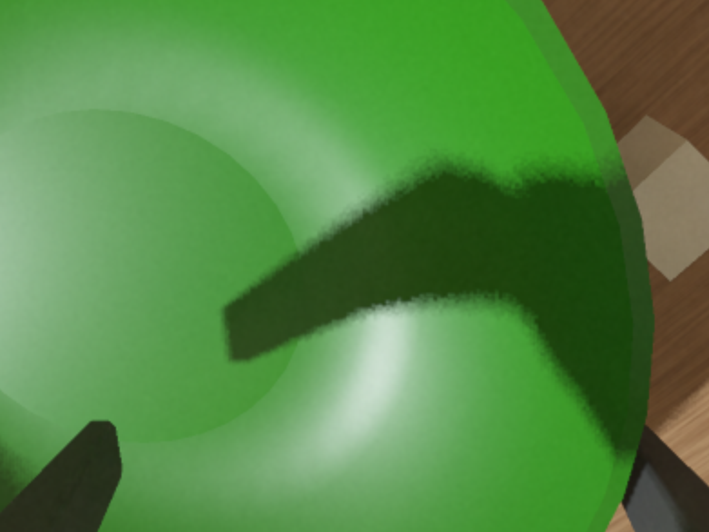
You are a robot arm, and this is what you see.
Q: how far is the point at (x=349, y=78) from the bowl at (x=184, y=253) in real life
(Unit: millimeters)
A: 50
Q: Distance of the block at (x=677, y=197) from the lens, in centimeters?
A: 12.6
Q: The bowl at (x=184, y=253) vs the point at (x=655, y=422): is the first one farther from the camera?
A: No
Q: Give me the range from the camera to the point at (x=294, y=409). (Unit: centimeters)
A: 16.0
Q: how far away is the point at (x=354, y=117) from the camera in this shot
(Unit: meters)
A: 0.127
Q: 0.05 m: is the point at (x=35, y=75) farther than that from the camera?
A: Yes
